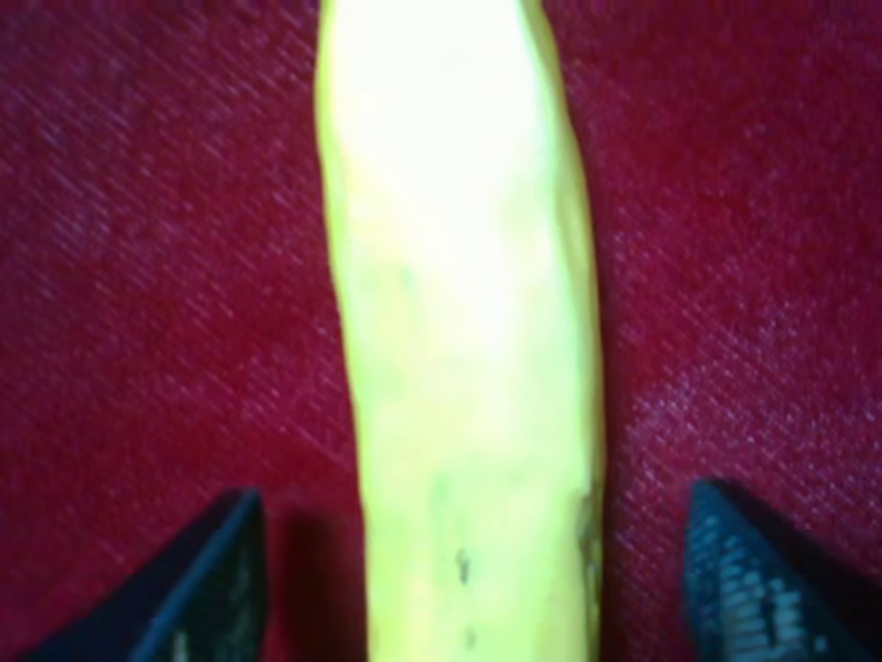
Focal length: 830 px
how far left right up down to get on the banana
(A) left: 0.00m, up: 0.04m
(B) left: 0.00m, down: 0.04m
A

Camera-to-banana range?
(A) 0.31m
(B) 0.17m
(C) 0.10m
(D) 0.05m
C

